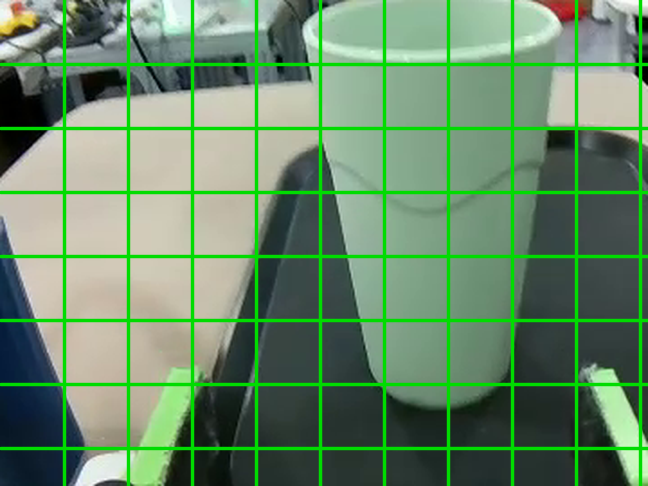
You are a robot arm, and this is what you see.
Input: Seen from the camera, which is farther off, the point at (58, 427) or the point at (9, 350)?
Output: The point at (58, 427)
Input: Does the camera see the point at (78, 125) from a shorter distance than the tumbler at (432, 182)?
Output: No
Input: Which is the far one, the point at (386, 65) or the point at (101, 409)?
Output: The point at (101, 409)
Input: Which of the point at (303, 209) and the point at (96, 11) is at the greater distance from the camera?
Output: The point at (96, 11)
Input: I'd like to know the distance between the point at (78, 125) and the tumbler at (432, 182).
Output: 53cm
